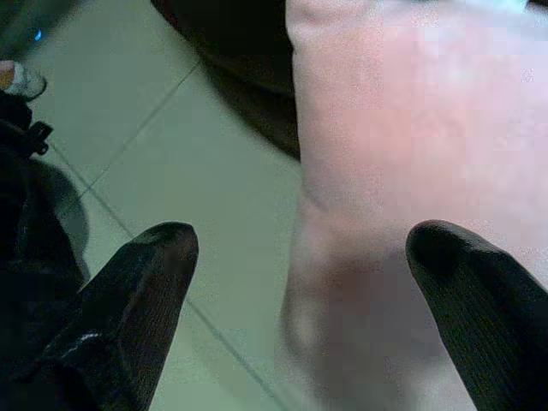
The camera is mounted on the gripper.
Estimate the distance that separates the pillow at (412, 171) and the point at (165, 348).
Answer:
About 104 millimeters
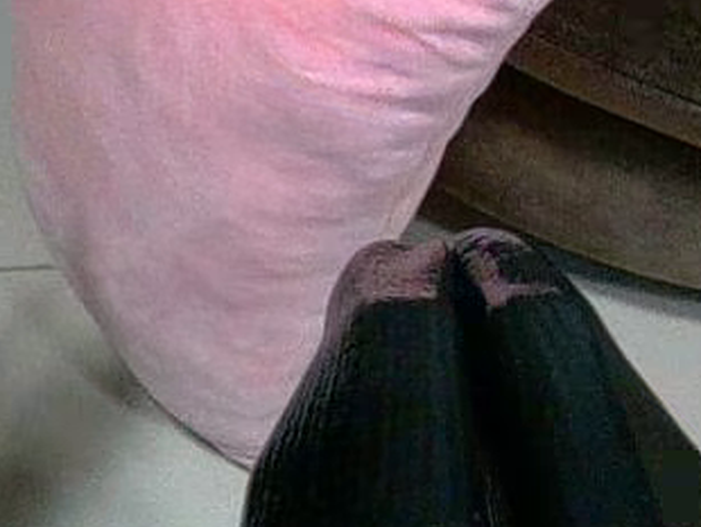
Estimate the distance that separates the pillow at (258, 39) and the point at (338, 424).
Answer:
About 237 millimeters
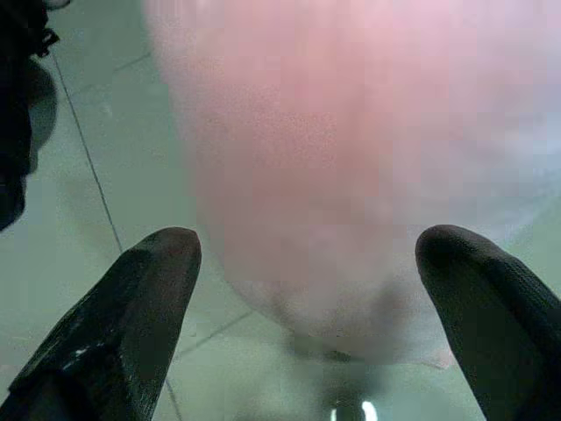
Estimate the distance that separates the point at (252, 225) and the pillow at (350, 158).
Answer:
About 93 millimeters
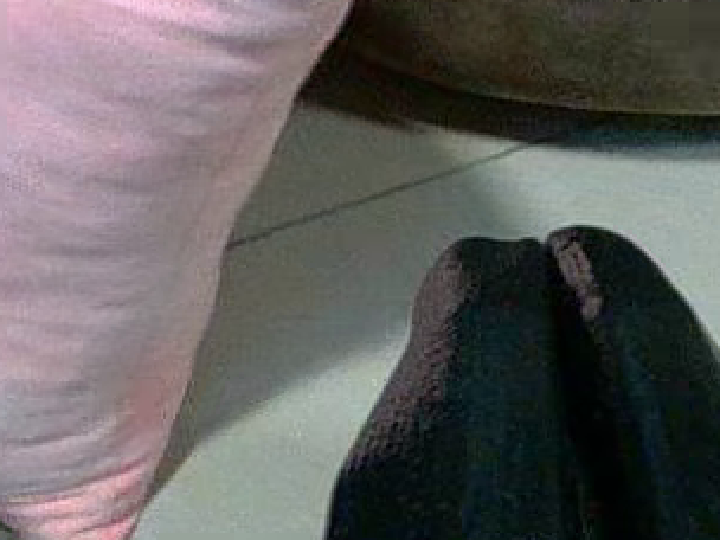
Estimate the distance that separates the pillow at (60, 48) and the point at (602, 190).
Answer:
About 336 millimeters
